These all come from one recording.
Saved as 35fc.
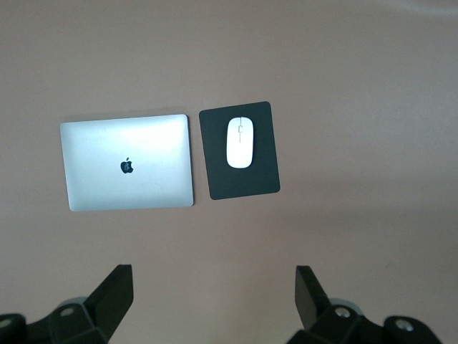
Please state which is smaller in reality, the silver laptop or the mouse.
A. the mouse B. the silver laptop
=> A
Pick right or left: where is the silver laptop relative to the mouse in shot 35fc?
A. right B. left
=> B
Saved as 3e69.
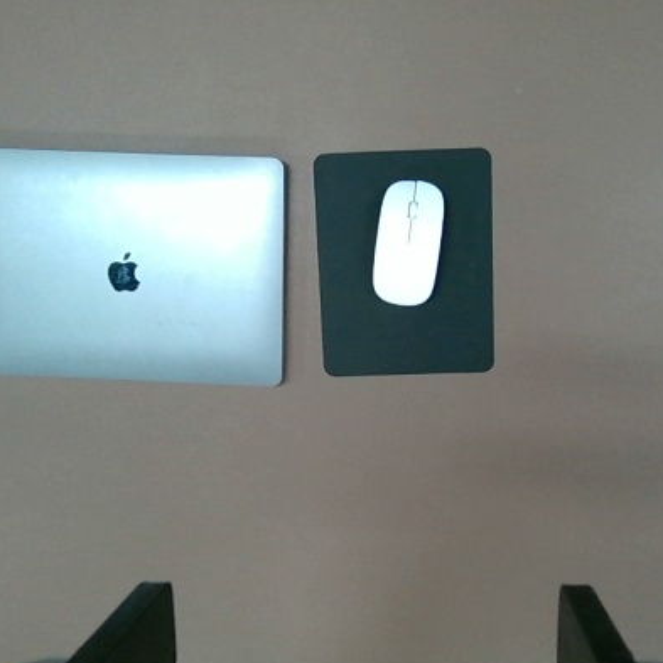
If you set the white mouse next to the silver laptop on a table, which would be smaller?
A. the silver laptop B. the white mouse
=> B
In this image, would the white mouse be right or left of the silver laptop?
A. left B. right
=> B
